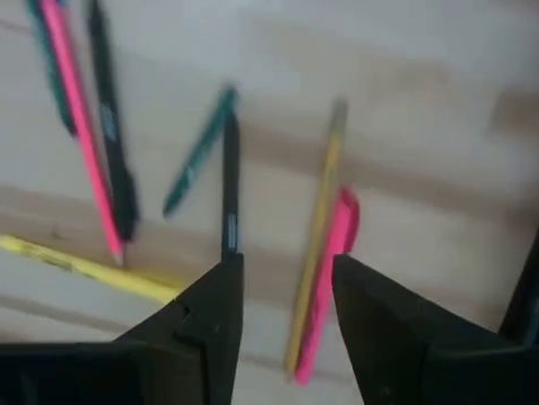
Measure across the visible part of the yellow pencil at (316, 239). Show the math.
Real size ≈ 18.9 cm
Edges: (290, 376), (343, 101)
Size in pixels = √((343 - 290)² + (376 - 101)²) = 280 px
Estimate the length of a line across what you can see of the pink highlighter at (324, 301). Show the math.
Real size ≈ 13.7 cm
Edges: (303, 385), (352, 193)
Size in pixels = √((352 - 303)² + (385 - 193)²) = 198 px
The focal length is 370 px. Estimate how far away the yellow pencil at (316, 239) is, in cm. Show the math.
Depth = focal length · real size / size in pixels = 370 · 18.9 / 280 = 25.0 cm
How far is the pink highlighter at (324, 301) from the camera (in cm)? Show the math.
Depth = focal length · real size / size in pixels = 370 · 13.7 / 198 = 25.6 cm
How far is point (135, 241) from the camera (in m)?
0.24
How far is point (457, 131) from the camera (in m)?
0.23
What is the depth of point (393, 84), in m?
0.23
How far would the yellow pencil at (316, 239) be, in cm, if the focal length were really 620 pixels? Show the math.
Depth = focal length · real size / size in pixels = 620 · 18.9 / 280 = 41.9 cm
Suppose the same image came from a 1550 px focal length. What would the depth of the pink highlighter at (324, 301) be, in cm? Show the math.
Depth = focal length · real size / size in pixels = 1550 · 13.7 / 198 = 107.2 cm
